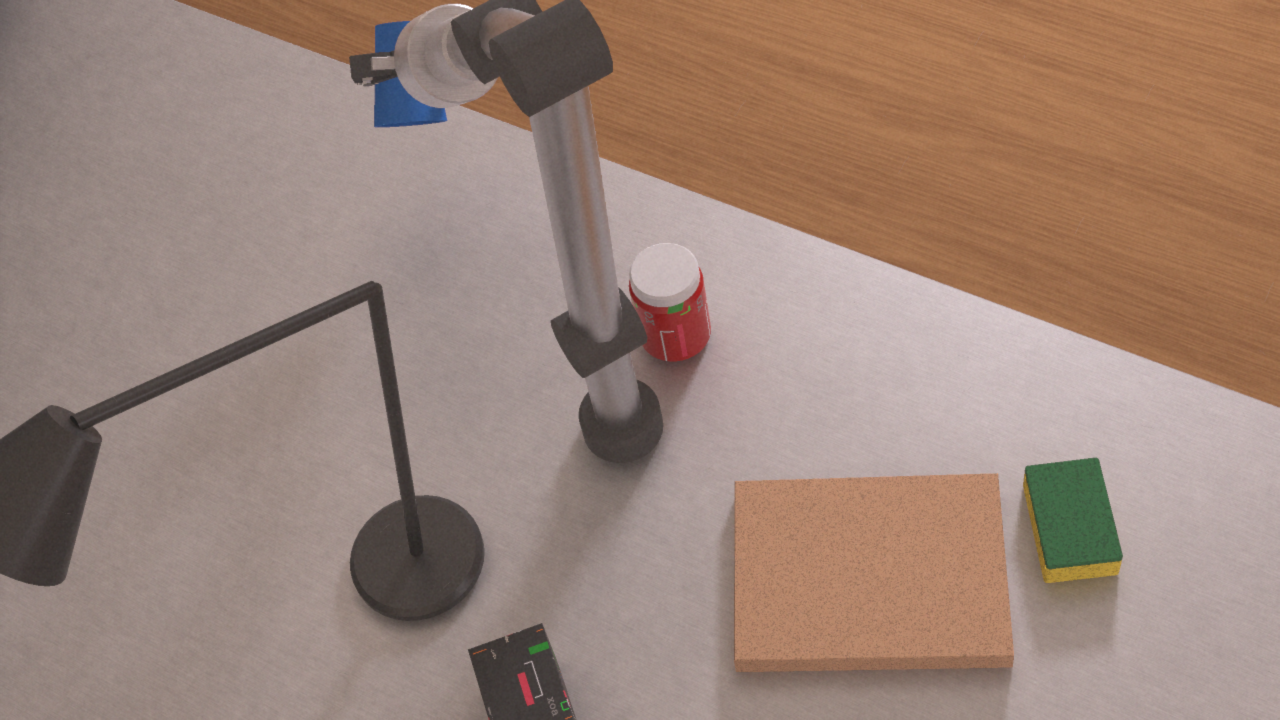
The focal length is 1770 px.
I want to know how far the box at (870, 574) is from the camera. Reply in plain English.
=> It's roughly 1.46 m from the lens.
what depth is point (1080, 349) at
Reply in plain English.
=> Maybe 1.58 m.
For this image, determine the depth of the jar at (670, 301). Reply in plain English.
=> About 1.54 m from the camera.
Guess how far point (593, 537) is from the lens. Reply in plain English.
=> It's roughly 1.53 m from the lens.
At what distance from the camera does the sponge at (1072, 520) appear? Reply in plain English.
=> 1.45 m or so.
